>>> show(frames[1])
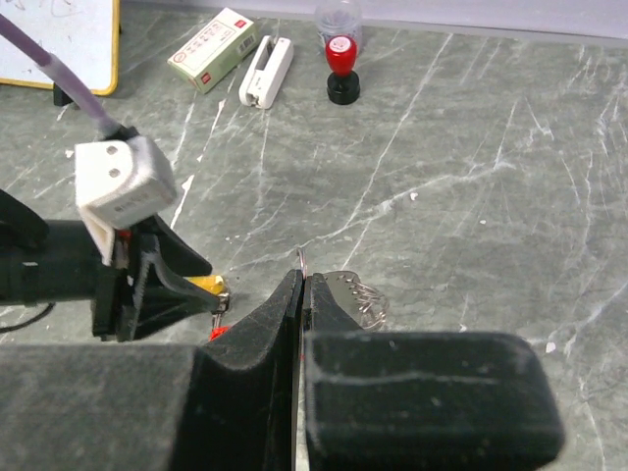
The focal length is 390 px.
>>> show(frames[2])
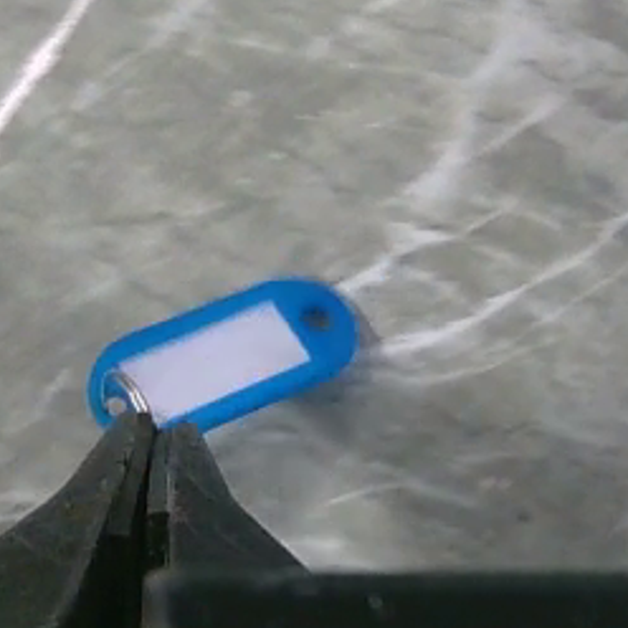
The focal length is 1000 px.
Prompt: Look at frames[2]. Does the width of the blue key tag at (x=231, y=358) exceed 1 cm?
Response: yes

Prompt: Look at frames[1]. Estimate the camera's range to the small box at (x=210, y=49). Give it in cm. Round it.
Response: It's 49 cm away.

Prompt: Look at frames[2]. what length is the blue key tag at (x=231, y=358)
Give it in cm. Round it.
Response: Around 5 cm, longest side.

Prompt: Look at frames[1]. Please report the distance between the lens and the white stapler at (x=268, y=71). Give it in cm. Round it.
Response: That's 48 cm.

